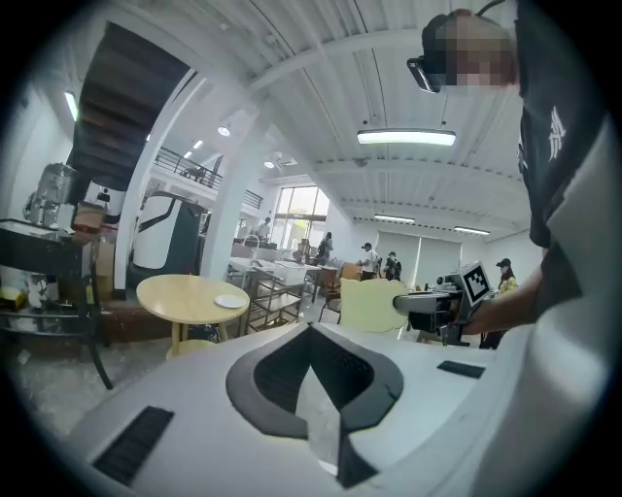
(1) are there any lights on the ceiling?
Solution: yes, there are several
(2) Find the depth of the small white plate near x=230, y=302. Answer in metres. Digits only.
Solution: 0.66
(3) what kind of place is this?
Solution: it's a big, bright indoor space with white walls, a high ceiling, and tables and chairs around.
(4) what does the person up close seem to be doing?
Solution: operating a hand-held gripper device
